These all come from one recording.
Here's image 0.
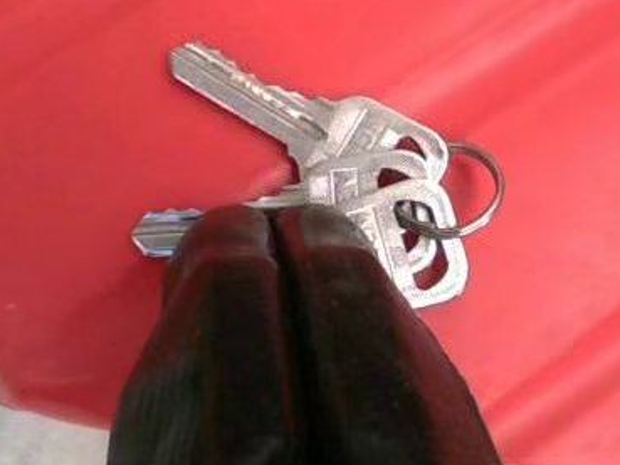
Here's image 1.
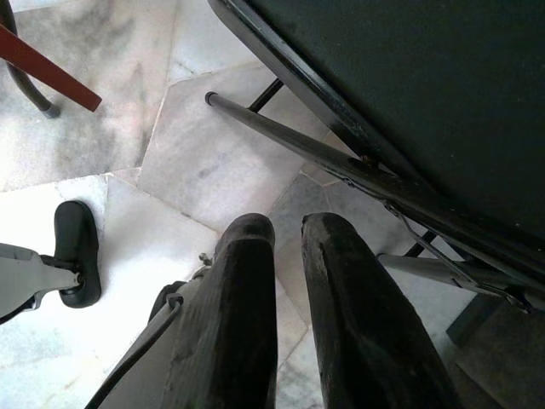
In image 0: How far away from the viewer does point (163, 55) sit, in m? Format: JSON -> {"result_m": 0.117}
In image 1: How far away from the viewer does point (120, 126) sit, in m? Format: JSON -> {"result_m": 0.625}
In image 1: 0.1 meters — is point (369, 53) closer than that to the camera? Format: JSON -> {"result": false}
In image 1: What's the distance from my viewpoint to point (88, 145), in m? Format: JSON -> {"result_m": 0.629}
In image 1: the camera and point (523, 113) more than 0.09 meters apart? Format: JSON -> {"result": true}
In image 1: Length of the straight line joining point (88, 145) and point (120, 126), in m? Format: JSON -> {"result_m": 0.070}
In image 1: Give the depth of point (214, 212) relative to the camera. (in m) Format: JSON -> {"result_m": 0.648}
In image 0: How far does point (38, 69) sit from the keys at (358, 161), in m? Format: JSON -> {"result_m": 0.056}
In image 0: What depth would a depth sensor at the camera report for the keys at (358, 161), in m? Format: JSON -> {"result_m": 0.112}
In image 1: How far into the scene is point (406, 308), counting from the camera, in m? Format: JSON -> {"result_m": 0.063}
